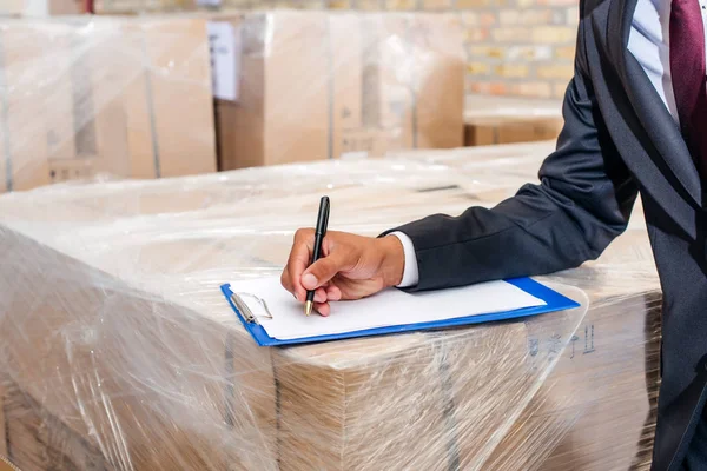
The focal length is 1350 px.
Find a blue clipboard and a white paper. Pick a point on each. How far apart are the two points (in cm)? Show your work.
Blue clipboard: at (436, 324), depth ≈ 128.8 cm
White paper: at (377, 307), depth ≈ 134.0 cm
Gap in the image plane ≈ 5.7 cm
Depth gap = 134.0 - 128.8 = 5.2 cm
Distance = √(gap in the image plane² + depth gap²) = √(5.7² + 5.2²) = 7.7 cm
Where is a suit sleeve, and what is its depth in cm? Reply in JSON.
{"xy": [537, 211], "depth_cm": 150.5}
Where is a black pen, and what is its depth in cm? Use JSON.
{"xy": [318, 246], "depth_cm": 130.8}
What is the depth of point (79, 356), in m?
1.567
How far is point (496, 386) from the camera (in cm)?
133.5
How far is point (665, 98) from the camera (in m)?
1.398
